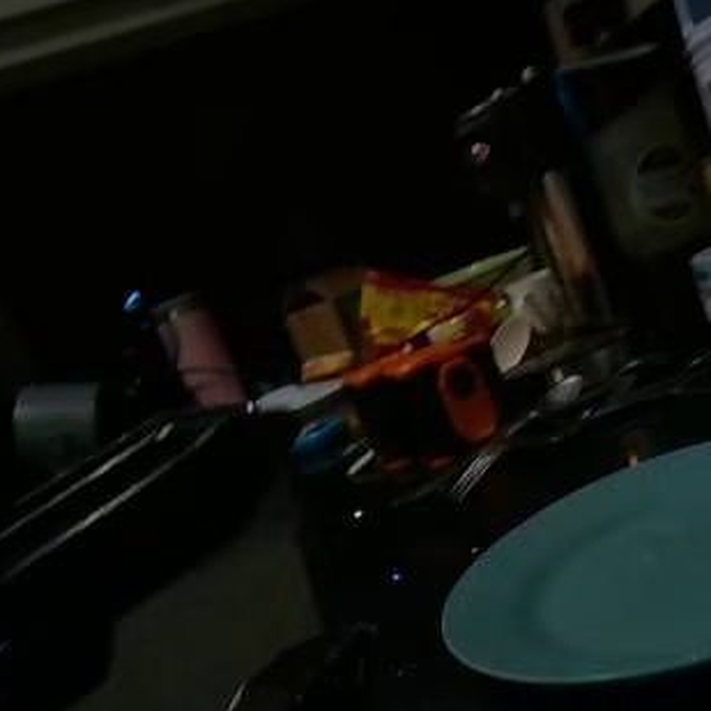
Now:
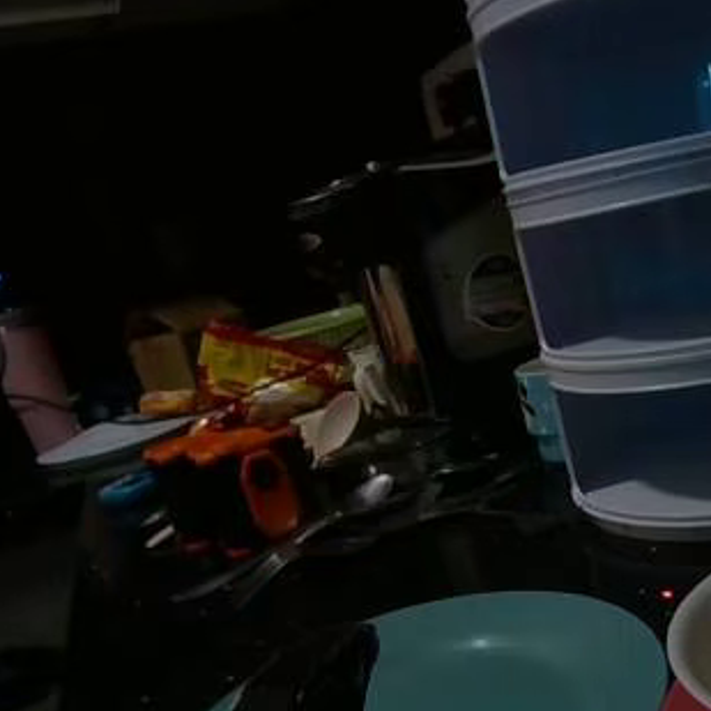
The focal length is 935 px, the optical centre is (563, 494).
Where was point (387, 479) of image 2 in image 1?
[577, 379]
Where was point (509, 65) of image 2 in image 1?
out of view
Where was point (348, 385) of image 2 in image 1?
[508, 316]
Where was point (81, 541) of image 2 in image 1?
[284, 481]
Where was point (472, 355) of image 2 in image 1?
[645, 251]
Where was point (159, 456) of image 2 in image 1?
[357, 379]
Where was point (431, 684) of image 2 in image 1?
[690, 516]
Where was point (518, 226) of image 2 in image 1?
[706, 79]
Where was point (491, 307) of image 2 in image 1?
[659, 200]
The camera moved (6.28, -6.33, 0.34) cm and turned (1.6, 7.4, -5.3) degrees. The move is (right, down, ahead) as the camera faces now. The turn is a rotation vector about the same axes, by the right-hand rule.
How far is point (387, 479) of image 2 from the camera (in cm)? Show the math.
In image 1: (577, 379)
Lens distortion: small
With the camera's turn undone = (577, 379) rotated by (-1.6, -7.4, 5.3) degrees = (466, 401)
Disparity in x = 466 - 387 = 79 px
Pixels from centre = 466 - 563 = -97 px
Depth = (focal length * move right - pixels from centre * move ahead) / disparity = (935 * 6.28 - (-97) * 0.34) / 79 = (5871.8 - (-32.98)) / 79 = 5904.78 / 79 = 74.7 cm
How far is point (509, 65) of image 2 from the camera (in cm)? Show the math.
In image 1: out of view, so can't triangulate
Depth by eye ~ 55.6 cm
